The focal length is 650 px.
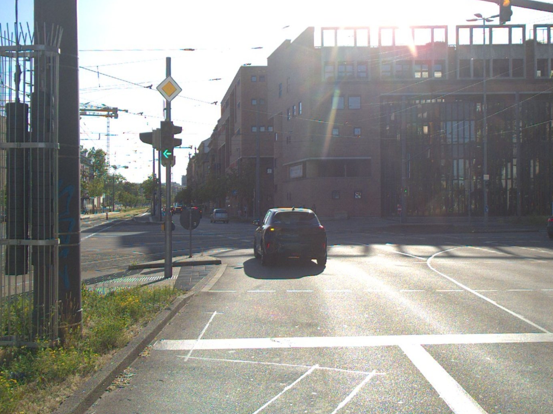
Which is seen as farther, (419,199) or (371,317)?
(419,199)

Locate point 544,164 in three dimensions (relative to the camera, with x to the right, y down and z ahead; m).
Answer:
(27.97, -4.19, 66.44)

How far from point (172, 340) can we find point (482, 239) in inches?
893

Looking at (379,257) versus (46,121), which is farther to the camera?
(379,257)

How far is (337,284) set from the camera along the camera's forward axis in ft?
40.7

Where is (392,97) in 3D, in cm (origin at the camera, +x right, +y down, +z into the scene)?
(1284, -1151, 7123)

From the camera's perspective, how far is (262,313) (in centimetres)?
902

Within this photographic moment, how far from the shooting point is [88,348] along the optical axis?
650 centimetres

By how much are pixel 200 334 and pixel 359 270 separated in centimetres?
804

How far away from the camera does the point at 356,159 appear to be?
73.1 meters

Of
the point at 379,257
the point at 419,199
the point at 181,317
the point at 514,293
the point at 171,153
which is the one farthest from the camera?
the point at 419,199

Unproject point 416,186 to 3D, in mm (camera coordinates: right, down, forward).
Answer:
(14867, -2028, 68475)

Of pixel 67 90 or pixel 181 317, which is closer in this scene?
pixel 67 90

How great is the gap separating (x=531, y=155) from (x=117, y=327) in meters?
66.0

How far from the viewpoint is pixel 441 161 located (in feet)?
222

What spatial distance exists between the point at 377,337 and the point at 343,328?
600 millimetres

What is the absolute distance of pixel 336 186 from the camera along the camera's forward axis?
70.4 meters

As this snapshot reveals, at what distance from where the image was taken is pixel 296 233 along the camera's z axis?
16.2 metres

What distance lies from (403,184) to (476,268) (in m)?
47.0

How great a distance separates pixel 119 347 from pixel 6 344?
1.06m

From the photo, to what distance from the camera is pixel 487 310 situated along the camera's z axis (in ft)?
30.9

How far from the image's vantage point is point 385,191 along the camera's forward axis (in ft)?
231

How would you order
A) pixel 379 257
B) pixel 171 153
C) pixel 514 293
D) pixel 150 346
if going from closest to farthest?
pixel 150 346 < pixel 514 293 < pixel 171 153 < pixel 379 257
